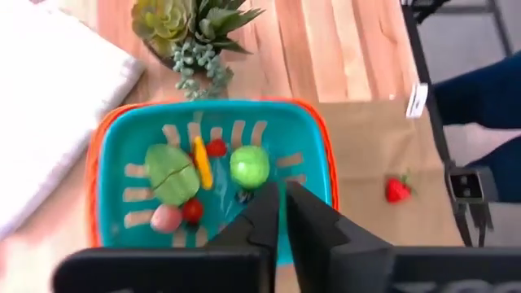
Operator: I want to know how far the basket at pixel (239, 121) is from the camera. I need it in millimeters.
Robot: Roughly 301 millimeters.
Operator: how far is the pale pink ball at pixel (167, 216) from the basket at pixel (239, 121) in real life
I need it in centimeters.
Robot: Somewhere around 13.5 centimeters.
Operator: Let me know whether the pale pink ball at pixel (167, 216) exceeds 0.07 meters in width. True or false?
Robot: false
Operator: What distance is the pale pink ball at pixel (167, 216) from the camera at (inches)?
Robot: Roughly 11.7 inches.
